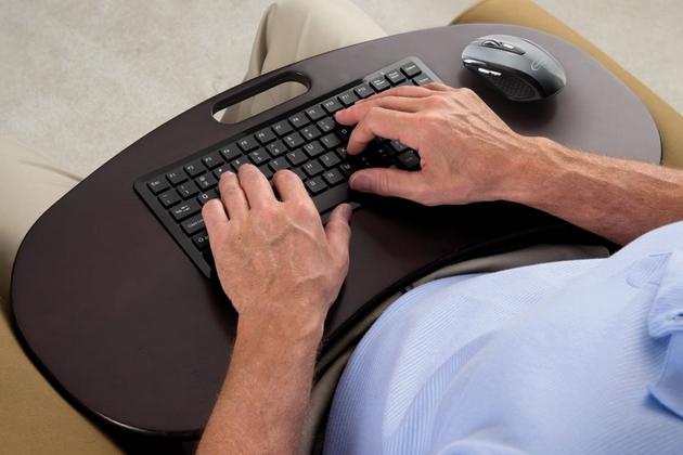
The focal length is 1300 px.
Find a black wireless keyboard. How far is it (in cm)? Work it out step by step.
Pixel: (279, 152)
Edge pixels: (155, 215), (439, 80)
Apparent span = sqrt((439 - 155)^2 + (215 - 80)^2) = 314 px
Actual span ≈ 27.1 cm
Distance = focal length * actual span / apparent span = 1300 * 27.1 / 314 = 112.2 cm
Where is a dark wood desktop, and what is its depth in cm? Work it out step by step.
Pixel: (184, 320)
Edge pixels: (24, 341), (622, 86)
Apparent span = sqrt((622 - 24)^2 + (341 - 86)^2) = 650 px
Actual span ≈ 54.0 cm
Distance = focal length * actual span / apparent span = 1300 * 54.0 / 650 = 108.0 cm
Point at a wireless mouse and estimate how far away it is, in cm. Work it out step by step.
Pixel: (515, 66)
Edge pixels: (464, 49), (564, 85)
Apparent span = sqrt((564 - 464)^2 + (85 - 49)^2) = 106 px
Actual span ≈ 9.8 cm
Distance = focal length * actual span / apparent span = 1300 * 9.8 / 106 = 120.2 cm
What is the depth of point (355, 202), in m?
1.113
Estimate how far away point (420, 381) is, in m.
1.044
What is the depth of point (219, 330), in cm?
104.6
